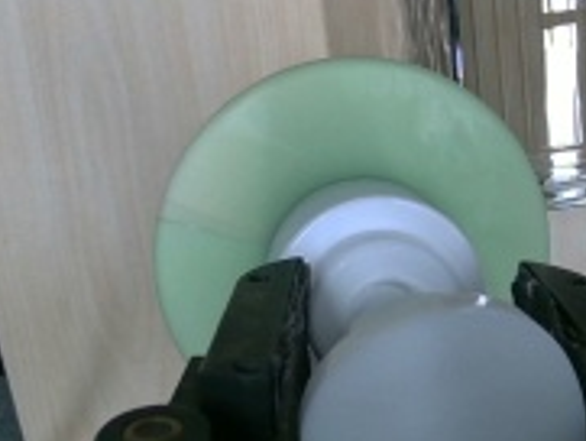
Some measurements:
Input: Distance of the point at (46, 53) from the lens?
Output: 0.307 meters
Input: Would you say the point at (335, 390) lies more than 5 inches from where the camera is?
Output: no
